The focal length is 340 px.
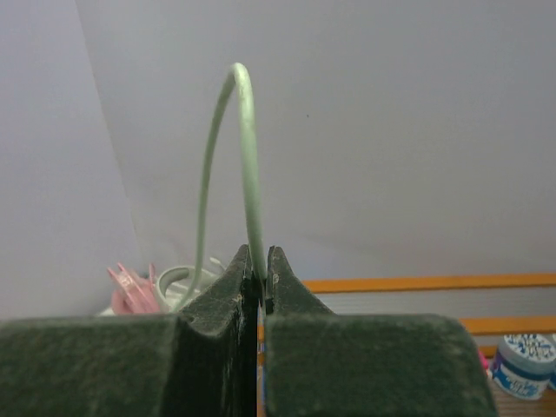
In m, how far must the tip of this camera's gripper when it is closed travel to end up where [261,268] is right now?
0.034

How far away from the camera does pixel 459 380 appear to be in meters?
0.029

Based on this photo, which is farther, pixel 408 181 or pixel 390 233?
pixel 390 233

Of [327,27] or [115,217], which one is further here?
[115,217]

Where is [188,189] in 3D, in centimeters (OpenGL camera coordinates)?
(-22.1, 5.0, -81.2)

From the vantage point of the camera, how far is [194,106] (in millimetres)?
698

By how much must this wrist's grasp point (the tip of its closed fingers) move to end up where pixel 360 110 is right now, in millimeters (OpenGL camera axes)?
(131, 176, -381)

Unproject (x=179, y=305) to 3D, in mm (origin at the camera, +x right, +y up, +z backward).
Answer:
(-233, -217, -782)

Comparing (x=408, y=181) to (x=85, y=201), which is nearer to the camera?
(x=408, y=181)

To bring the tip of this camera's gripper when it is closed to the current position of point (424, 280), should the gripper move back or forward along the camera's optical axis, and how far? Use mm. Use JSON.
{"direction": "forward", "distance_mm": 327}

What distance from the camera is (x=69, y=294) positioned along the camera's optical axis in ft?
2.772

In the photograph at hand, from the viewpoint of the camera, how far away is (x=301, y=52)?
0.539 m

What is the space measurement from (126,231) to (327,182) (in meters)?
0.643

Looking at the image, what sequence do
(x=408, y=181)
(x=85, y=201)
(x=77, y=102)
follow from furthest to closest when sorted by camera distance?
(x=85, y=201), (x=77, y=102), (x=408, y=181)

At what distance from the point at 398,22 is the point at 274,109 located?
0.783 ft

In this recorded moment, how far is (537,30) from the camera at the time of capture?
1.309ft

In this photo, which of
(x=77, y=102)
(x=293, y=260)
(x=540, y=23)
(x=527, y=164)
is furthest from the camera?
(x=77, y=102)

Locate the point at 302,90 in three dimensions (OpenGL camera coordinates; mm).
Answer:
(37, 199, -564)

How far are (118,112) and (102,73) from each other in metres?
0.093

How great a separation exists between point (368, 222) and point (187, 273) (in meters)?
0.500

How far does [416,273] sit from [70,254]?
0.793 meters

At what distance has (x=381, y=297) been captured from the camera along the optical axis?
465 millimetres

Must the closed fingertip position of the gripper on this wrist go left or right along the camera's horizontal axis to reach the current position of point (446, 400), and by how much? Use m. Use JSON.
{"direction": "right", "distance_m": 0.020}

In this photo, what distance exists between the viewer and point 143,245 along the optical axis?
100.0 cm

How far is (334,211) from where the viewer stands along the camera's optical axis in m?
0.629

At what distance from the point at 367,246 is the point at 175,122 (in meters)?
0.481

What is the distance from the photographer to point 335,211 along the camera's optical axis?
0.628 meters
